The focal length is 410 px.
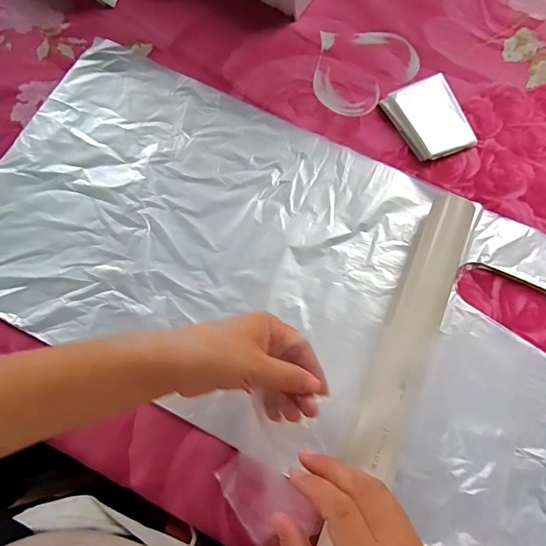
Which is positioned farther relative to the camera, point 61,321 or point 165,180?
point 165,180

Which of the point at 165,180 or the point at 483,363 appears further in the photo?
the point at 165,180

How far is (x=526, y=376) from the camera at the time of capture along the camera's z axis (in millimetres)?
361

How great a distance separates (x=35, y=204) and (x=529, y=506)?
1.712 ft

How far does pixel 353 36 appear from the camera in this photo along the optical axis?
47.1 centimetres

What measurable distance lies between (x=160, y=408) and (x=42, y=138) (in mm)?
303

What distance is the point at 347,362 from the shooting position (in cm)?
36.2

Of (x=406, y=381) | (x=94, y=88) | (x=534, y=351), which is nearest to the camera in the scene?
(x=406, y=381)

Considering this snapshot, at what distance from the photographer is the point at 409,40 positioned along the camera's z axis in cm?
47.0

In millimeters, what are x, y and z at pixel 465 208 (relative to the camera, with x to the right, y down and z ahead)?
(180, -60, 382)

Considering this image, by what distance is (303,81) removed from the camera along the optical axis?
455 millimetres

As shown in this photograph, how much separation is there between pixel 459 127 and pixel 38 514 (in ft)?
1.800

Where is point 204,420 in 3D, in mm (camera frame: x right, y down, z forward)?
(-60, 128, 355)

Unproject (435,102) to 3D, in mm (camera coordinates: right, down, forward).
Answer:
(172, -181, 431)

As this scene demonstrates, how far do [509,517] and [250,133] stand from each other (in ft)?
1.385

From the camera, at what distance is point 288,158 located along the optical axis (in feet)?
1.398

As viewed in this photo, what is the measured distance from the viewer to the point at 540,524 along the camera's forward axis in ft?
1.095

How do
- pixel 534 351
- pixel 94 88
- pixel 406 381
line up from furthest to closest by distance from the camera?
pixel 94 88
pixel 534 351
pixel 406 381

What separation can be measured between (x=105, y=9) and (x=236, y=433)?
48.7 centimetres

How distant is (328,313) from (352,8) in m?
0.368

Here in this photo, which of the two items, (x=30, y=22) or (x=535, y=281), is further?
(x=30, y=22)

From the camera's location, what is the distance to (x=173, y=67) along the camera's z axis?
17.67 inches

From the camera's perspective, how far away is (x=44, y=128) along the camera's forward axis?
42.8 centimetres
